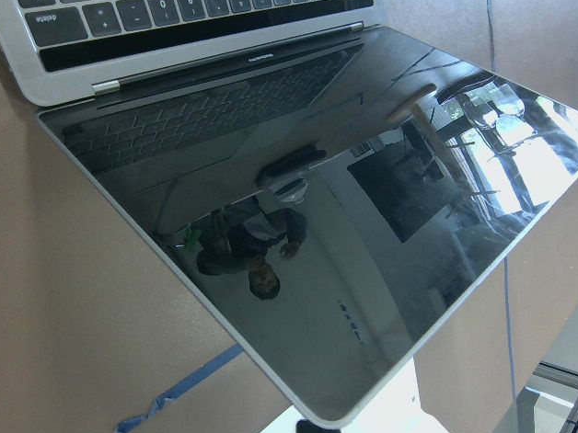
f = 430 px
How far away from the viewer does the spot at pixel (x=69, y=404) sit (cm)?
24.8 cm
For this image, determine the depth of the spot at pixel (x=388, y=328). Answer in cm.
14.5 cm
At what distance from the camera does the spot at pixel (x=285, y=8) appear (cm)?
31.1 cm
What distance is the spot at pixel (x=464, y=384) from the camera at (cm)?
58.6 cm
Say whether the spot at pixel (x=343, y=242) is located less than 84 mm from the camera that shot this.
No
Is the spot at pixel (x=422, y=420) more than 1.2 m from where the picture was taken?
No
